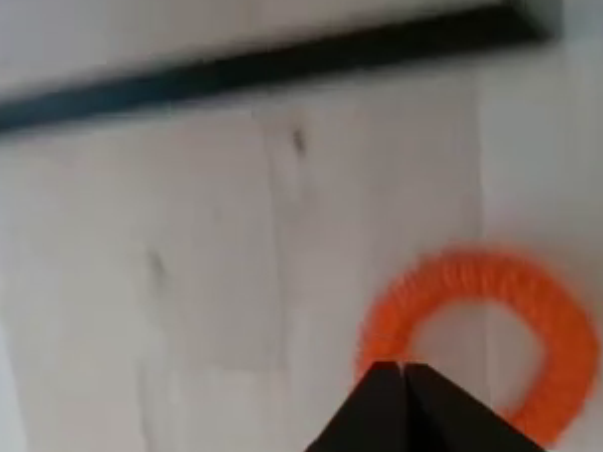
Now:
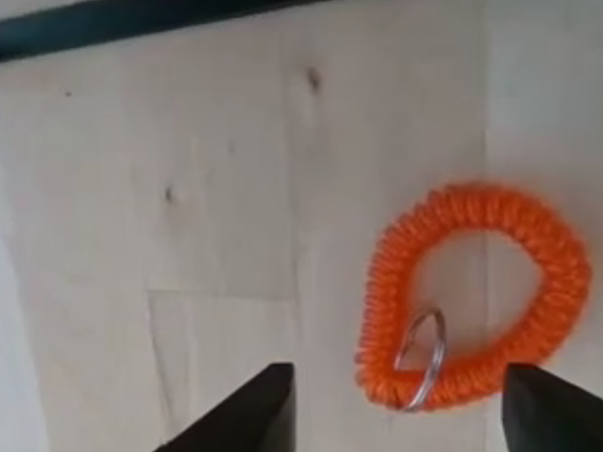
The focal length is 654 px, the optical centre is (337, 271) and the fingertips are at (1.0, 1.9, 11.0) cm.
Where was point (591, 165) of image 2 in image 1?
[596, 230]
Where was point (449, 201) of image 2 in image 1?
[441, 269]
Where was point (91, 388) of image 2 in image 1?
out of view
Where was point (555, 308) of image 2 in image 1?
[563, 385]
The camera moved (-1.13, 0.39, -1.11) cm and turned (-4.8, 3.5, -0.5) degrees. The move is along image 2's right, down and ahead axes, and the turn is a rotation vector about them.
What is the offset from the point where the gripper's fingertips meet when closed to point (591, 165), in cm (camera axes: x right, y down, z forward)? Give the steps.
Match in image 1: (596, 230)
Lens distortion: small
With the camera's turn undone = (596, 230) rotated by (4.8, -3.5, 0.5) degrees = (553, 178)
Disparity in x = 553 - 591 = -38 px
Pixels from centre = 553 - 337 = 216 px
Depth = (focal length · move right - pixels from centre · move ahead) / disparity = (654 · (-1.13) - 216 · (-1.11)) / (-38) = (-739.02 - (-239.76)) / (-38) = -499.26 / (-38) = 13.1 cm
Right of the camera = (x - centre x) · depth / focal length = (591 - 337) · 13.1 / 654 = 5.1 cm
Down from the camera = (y - centre y) · depth / focal length = (165 - 271) · 13.1 / 654 = -2.1 cm
From the fingertips = (right, down, depth) - fingertips = (5.1, -2.1, 13.1) - (1.0, 1.9, 11.0) = (4.1, -4.0, 2.1) cm
Between the fingers? no
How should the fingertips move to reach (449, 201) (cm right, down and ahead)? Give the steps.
Match in image 1: (441, 269)
Lens distortion: small
With the camera's turn undone = (441, 269) rotated by (4.8, -3.5, 0.5) degrees = (401, 215)
Disparity in x = 401 - 449 = -48 px
Pixels from centre = 401 - 337 = 64 px
Depth = (focal length · move right - pixels from centre · move ahead) / disparity = (654 · (-1.13) - 64 · (-1.11)) / (-48) = (-739.02 - (-71.04)) / (-48) = -667.98 / (-48) = 13.9 cm
Right of the camera = (x - centre x) · depth / focal length = (449 - 337) · 13.9 / 654 = 2.4 cm
Down from the camera = (y - centre y) · depth / focal length = (201 - 271) · 13.9 / 654 = -1.5 cm
From the fingertips = (right, down, depth) - fingertips = (2.4, -1.5, 13.9) - (1.0, 1.9, 11.0) = (1.4, -3.4, 2.9) cm
Between the fingers? no
